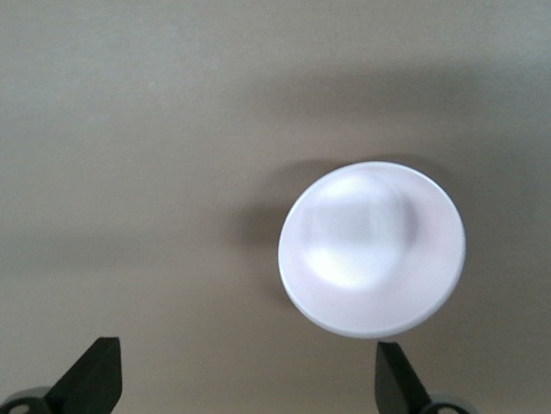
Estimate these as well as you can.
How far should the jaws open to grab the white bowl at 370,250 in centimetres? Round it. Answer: A gripper closing on the white bowl at 370,250 needs an opening of about 12 cm.
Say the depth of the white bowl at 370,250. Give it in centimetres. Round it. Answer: The depth at the white bowl at 370,250 is 32 cm.
